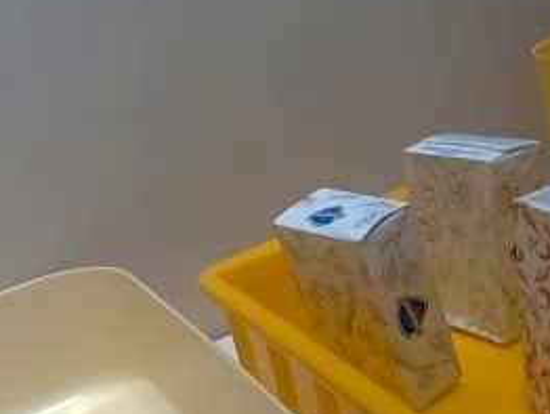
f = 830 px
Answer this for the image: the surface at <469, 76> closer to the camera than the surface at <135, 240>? no
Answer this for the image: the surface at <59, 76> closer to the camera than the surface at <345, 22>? yes
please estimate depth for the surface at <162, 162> 19 in
